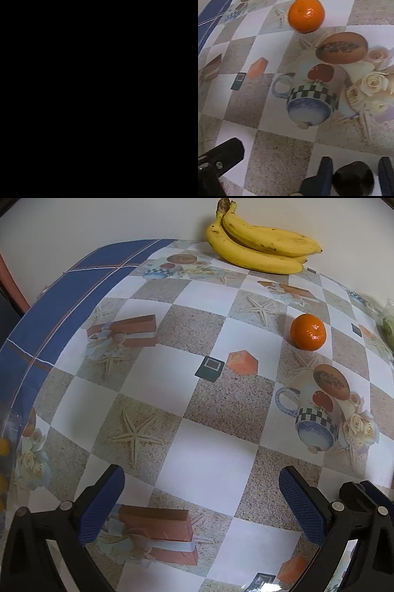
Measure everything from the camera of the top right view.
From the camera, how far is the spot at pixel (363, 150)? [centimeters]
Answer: It's roughly 12.6 cm from the lens.
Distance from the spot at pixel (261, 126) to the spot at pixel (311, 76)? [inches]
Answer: About 2.7 in.
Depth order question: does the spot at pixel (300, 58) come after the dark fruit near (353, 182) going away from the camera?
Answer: yep
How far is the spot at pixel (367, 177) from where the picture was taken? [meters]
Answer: That's 0.101 m.
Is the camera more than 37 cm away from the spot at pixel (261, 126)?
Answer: nope
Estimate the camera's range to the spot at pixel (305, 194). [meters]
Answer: 0.083 m, roughly.
